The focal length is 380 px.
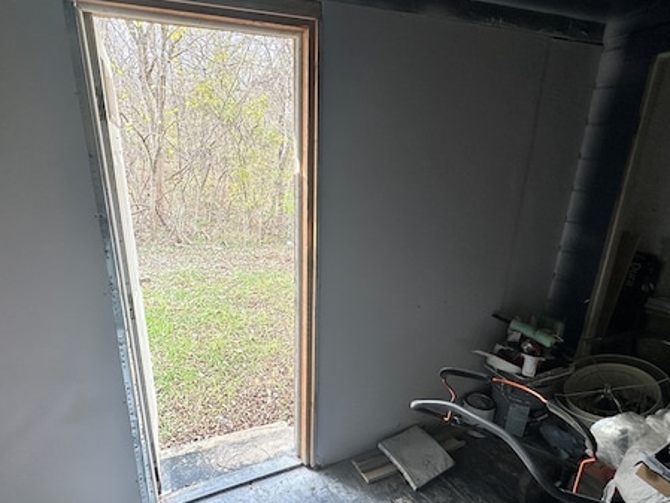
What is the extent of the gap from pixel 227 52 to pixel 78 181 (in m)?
2.81

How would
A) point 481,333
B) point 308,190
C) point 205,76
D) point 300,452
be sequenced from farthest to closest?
point 205,76 > point 481,333 > point 300,452 > point 308,190

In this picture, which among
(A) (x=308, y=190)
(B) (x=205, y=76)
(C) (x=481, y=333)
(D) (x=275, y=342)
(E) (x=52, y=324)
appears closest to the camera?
(E) (x=52, y=324)

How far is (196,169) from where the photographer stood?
386cm

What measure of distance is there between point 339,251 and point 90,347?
1.03 meters

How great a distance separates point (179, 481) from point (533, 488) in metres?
1.64

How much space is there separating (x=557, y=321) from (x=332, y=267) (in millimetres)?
1363

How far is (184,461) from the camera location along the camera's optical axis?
183cm

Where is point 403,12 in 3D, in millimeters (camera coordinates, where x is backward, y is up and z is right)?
(-1569, 893, 243)

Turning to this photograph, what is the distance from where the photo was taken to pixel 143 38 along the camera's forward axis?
3318 mm

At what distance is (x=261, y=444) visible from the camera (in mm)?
2002

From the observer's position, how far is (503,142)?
6.45ft

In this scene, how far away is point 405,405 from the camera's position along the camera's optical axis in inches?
81.3

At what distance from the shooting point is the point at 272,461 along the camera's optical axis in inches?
72.8

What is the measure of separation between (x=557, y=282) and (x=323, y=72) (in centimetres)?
187

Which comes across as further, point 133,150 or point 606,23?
point 133,150

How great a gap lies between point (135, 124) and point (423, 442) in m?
3.55

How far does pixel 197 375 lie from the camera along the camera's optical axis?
8.08ft

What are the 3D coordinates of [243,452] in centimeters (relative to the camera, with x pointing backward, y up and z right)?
(-192, -109, -50)

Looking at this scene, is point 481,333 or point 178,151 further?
point 178,151

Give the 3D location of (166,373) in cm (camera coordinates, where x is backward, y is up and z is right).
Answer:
(-241, -84, -116)

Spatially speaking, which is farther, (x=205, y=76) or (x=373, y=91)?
(x=205, y=76)

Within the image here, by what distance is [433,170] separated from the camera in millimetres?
1807
